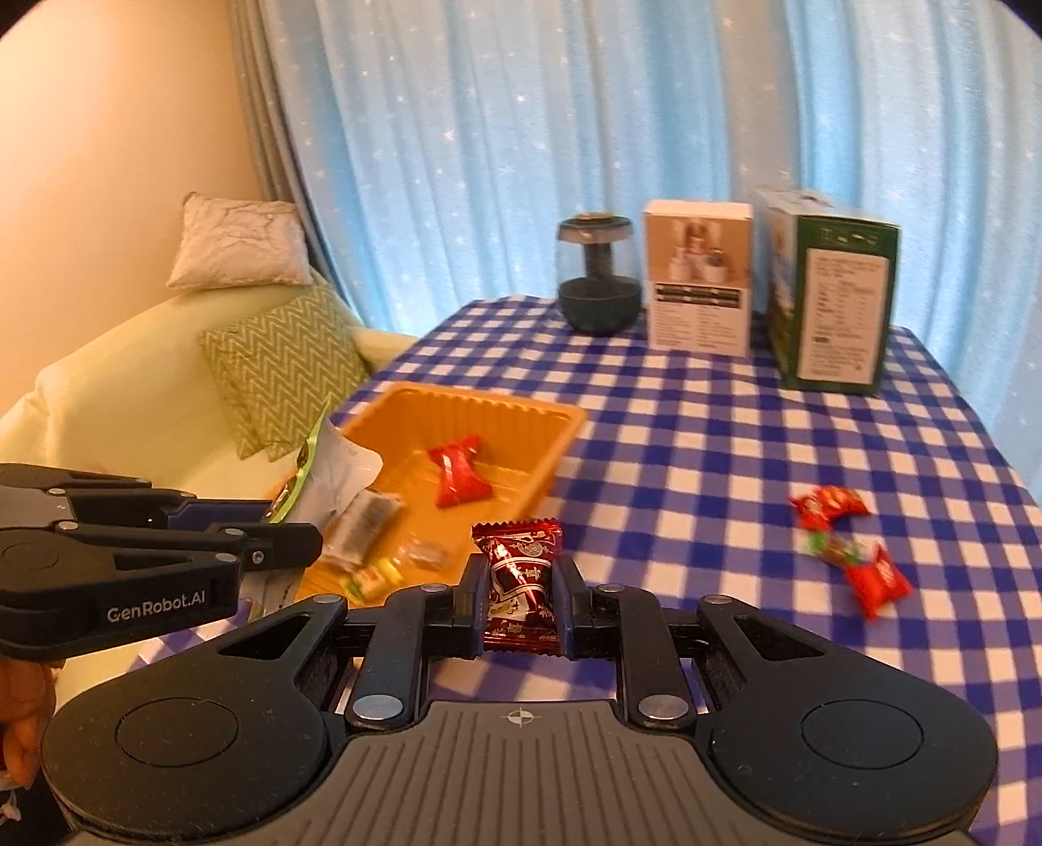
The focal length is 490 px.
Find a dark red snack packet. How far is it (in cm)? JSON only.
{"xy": [461, 483], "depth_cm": 41.7}
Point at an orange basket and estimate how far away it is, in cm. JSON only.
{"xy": [526, 436], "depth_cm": 43.3}
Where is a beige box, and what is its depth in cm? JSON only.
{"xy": [696, 245], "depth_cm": 51.4}
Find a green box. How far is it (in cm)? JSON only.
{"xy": [830, 271], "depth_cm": 39.9}
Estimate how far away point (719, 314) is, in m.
0.552
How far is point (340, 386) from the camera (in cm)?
124.8
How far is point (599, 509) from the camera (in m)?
0.398
